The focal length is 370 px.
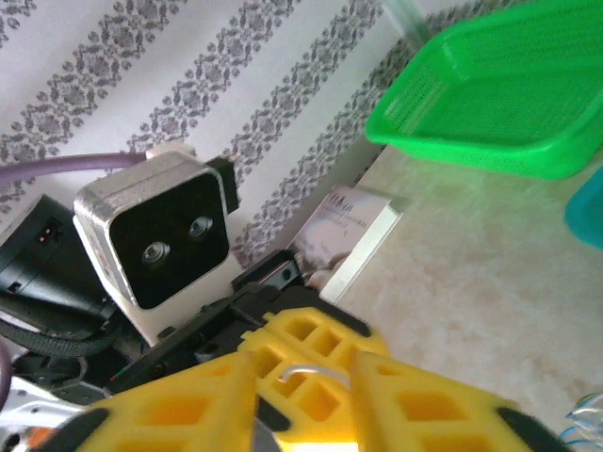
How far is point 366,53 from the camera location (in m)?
0.756

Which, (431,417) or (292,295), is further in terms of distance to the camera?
(292,295)

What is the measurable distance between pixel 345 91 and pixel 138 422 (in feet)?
2.556

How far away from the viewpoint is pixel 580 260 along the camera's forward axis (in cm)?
38.3

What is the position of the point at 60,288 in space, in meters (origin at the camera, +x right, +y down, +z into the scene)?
(-0.114, 0.028, 0.174)

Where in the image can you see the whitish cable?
(316, 371)

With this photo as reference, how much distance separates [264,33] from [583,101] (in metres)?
0.508

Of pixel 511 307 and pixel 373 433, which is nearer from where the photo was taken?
pixel 373 433

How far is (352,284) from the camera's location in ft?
1.963

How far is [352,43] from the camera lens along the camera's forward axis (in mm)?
737

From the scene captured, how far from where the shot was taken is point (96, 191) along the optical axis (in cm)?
11.6

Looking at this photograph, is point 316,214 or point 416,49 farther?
point 416,49

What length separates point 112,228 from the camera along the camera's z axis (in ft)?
0.363

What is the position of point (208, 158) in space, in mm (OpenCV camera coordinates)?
(-172, -132, 686)

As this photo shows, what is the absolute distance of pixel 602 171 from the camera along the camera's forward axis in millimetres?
311

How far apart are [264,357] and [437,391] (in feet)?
0.226

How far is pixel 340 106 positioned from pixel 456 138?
254 mm

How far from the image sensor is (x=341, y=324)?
0.134m
